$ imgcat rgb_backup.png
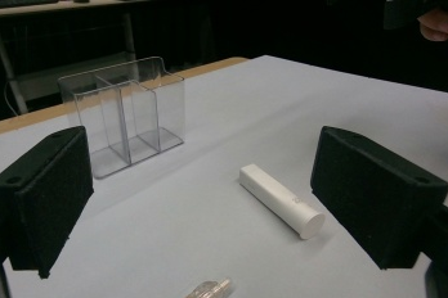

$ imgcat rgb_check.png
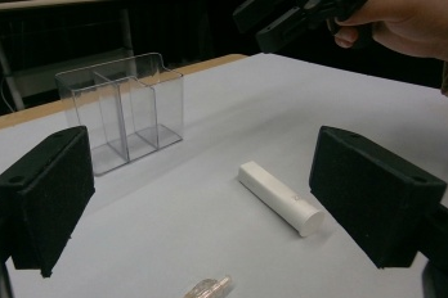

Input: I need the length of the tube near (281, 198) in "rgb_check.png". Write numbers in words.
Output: nine centimetres
